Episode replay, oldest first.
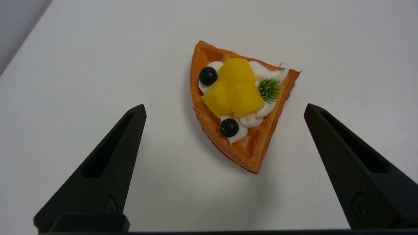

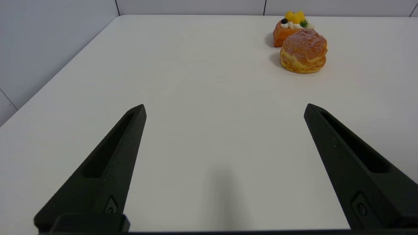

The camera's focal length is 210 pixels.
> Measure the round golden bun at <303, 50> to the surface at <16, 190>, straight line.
about 393 mm
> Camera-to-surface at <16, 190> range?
about 195 mm
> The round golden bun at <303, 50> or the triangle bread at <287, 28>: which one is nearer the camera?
the round golden bun
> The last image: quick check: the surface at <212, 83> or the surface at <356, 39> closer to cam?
the surface at <212, 83>
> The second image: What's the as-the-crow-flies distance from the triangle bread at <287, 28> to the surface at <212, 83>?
about 207 mm
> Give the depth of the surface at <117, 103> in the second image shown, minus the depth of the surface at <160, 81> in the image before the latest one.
82 mm
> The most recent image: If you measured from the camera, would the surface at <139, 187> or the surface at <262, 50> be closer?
the surface at <139, 187>
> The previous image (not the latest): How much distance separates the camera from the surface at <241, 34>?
about 200 mm
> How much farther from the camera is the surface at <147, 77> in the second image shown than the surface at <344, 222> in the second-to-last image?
187 mm
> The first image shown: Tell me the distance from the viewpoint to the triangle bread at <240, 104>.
about 139 mm
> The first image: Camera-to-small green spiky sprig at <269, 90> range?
about 146 mm
